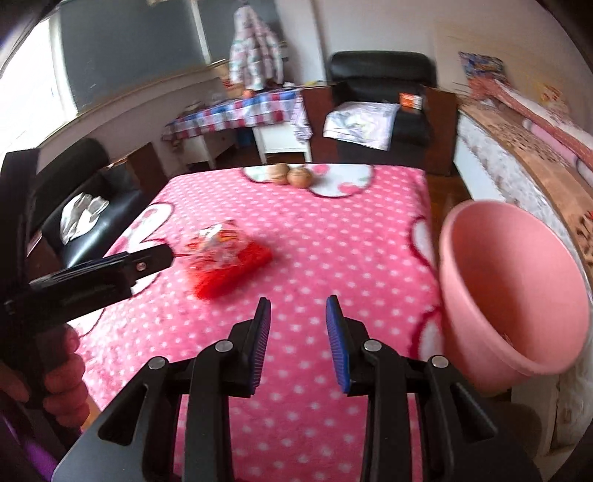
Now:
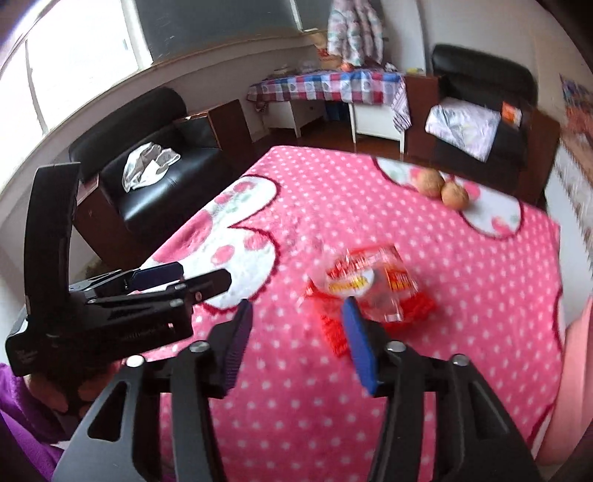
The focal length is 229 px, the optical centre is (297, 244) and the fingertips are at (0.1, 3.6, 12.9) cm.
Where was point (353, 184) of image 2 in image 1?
[225, 191]
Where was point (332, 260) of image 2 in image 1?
[190, 238]
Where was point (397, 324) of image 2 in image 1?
[236, 268]
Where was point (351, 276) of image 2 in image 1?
[199, 243]
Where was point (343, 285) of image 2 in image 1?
[197, 252]
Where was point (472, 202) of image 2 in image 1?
[319, 177]
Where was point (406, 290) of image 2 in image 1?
[236, 244]
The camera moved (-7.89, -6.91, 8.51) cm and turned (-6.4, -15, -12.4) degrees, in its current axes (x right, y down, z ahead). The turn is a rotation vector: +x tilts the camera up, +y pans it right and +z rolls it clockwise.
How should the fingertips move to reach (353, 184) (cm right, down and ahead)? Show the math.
Same point in image 1: (225, 191)
Lens distortion: too large to triangulate
Estimated depth ~ 30.9 cm
Right of the camera ~ 7.9 cm
Down from the camera ~ -8.5 cm
Offset = (right, down, depth) - fingertips = (7.9, -8.5, 30.9) - (0.1, 3.6, 12.9) = (7.8, -12.1, 18.0) cm
Between the fingers? no
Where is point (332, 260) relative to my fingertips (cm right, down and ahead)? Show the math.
Same point in image 1: (190, 238)
Lens distortion: too large to triangulate
Estimated depth ~ 18.6 cm
Right of the camera = (x - centre x) * depth / focal length = (332 - 297) * 18.6 / 229 = 2.8 cm
Down from the camera = (y - centre y) * depth / focal length = (260 - 244) * 18.6 / 229 = 1.3 cm
Offset = (right, down, depth) - fingertips = (2.8, 1.3, 18.6) - (0.1, 3.6, 12.9) = (2.7, -2.3, 5.7) cm
Between the fingers? no
